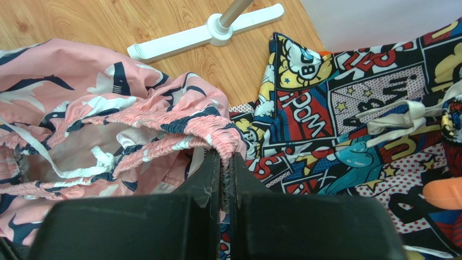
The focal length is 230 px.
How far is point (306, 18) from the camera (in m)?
0.613
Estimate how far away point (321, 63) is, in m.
0.511
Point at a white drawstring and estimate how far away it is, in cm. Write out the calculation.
Position in the image: (411, 120)
Edges: (409, 100), (418, 128)
Apparent size = √((418 - 409)² + (128 - 100)²) = 29 px
True size ≈ 3.2 cm
Depth = focal length × true size / apparent size = 230 × 3.2 / 29 = 25.4 cm
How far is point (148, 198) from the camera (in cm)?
3.5
